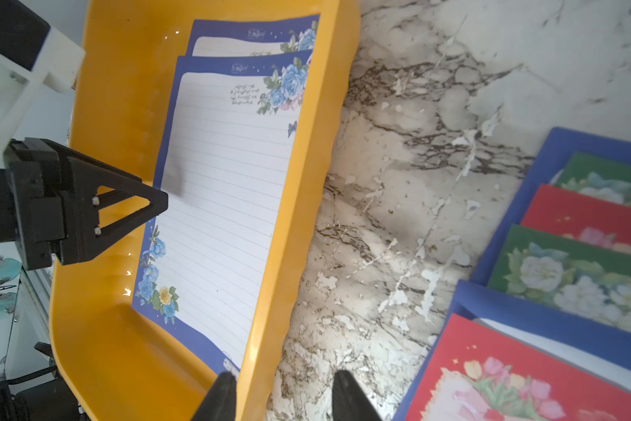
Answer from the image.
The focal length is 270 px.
### Which is closer to the end-of-arm tool, the shallow yellow-orange plastic tray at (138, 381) or the red-bordered stationery paper at (509, 412)? Tell me briefly.
the red-bordered stationery paper

### Ignoring left-right and up-down, how far ahead of the fingers along the gripper's pointing direction is the blue-bordered lined stationery sheet at (236, 98)? Tell me briefly.
Approximately 185 mm.

### Determine the lateral and vertical displacement of the end effector required to align it with the blue-bordered lined stationery sheet at (236, 98) in the gripper's own frame. Tell me briefly.
That's 36 mm to the left and 85 mm up.

